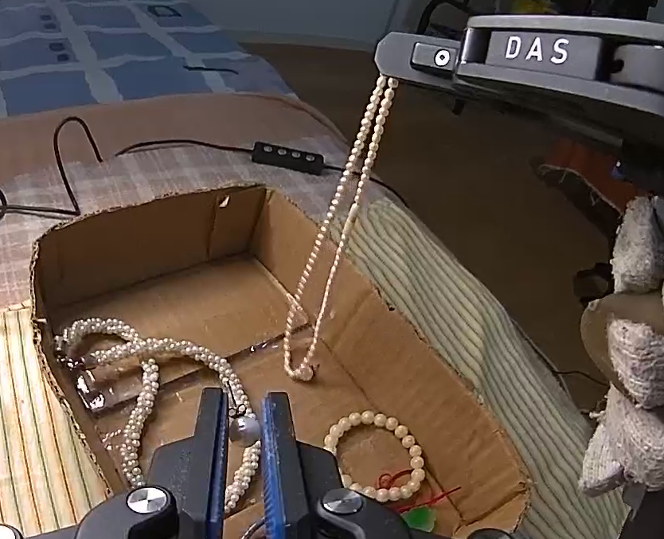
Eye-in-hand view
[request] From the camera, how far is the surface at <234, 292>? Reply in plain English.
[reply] It's 326 mm away.
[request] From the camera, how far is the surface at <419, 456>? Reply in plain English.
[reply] It's 271 mm away.
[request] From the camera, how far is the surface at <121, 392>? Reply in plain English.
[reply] It's 246 mm away.
